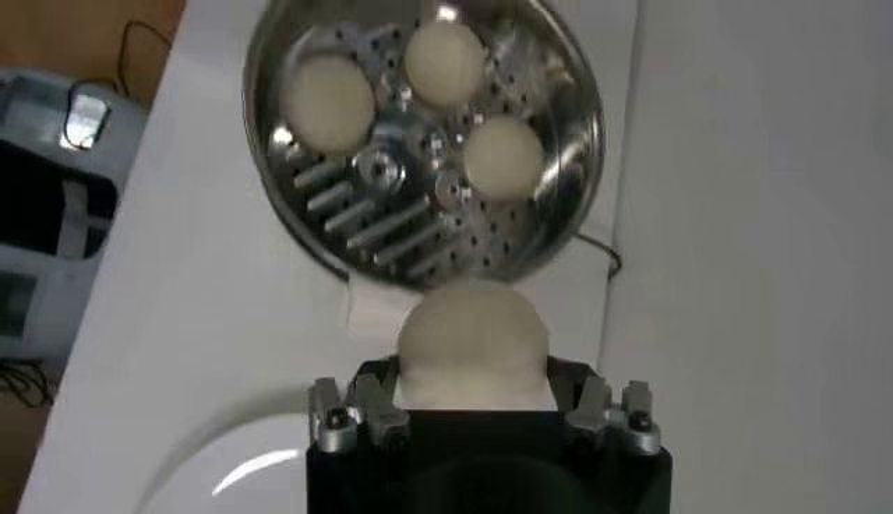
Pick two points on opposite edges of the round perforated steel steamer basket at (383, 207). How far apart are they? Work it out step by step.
True size ≈ 27.8 cm
Edges: (250, 144), (602, 144)
Size in pixels = 602 - 250 = 352 px
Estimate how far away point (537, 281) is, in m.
0.60
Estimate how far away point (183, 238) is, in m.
0.50
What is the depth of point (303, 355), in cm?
51.2
